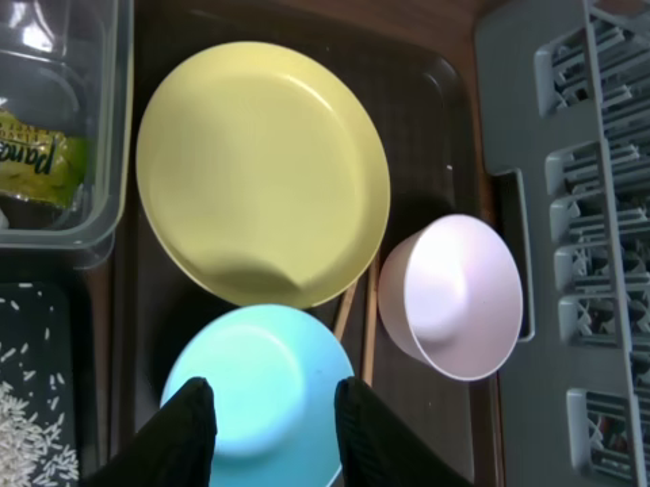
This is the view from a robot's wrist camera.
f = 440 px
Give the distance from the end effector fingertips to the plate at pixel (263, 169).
23.4 centimeters.
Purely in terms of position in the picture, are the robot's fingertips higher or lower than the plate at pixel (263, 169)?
Lower.
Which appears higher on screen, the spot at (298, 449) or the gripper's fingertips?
The gripper's fingertips.
